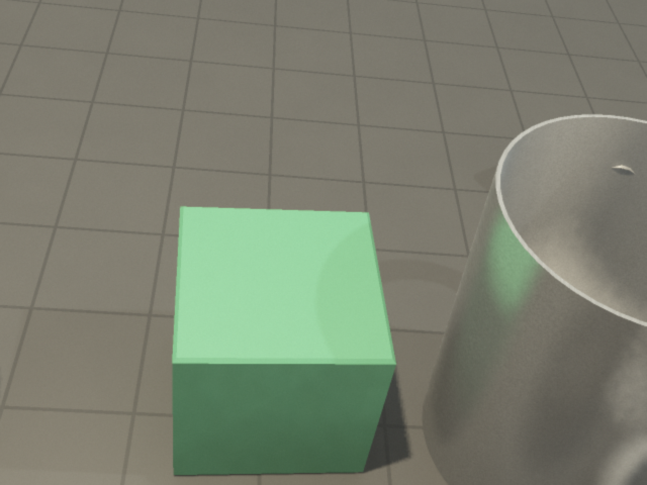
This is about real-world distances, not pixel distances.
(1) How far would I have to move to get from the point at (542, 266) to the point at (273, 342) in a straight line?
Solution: 0.072 meters
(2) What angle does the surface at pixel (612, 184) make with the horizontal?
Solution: 88°
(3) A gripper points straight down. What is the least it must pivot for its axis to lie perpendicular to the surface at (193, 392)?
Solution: 90°
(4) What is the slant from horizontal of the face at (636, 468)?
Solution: 88°
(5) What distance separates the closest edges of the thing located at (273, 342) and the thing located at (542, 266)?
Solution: 0.020 meters
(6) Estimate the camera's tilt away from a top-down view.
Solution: 45°
